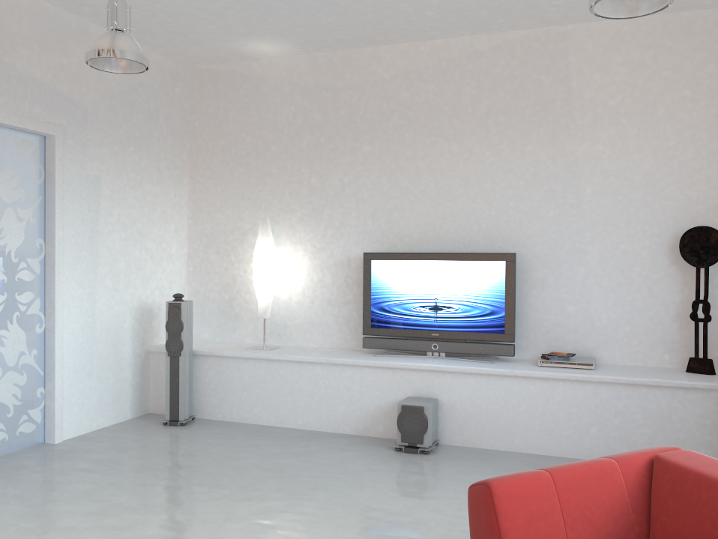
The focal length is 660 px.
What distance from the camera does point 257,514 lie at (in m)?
3.89

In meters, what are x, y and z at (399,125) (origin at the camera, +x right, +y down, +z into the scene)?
(0.37, -1.33, 6.16)

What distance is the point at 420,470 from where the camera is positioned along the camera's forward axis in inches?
186

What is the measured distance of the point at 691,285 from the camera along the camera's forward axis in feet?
17.3

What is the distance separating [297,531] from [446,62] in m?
4.20

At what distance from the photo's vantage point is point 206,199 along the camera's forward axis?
6913 millimetres

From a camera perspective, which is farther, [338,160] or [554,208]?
[338,160]

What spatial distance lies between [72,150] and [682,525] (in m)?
5.09

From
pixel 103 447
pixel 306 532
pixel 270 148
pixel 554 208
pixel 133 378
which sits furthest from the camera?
pixel 270 148

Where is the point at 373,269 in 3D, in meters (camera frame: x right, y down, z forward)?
(0.13, 0.00, 6.00)

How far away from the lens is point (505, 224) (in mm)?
5812

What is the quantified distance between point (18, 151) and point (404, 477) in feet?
12.4

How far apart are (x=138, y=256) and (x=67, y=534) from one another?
315cm

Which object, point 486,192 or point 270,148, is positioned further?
point 270,148

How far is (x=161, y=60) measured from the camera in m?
6.57

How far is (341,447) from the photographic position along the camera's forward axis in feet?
17.4

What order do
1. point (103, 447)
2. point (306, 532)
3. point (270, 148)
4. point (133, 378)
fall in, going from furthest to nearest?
point (270, 148)
point (133, 378)
point (103, 447)
point (306, 532)

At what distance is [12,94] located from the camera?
4.96m

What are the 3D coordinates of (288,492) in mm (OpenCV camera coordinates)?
(-453, 1430, 4255)

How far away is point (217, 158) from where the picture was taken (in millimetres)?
6860

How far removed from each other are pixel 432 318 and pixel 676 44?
9.75 ft

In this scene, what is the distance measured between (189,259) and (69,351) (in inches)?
70.5
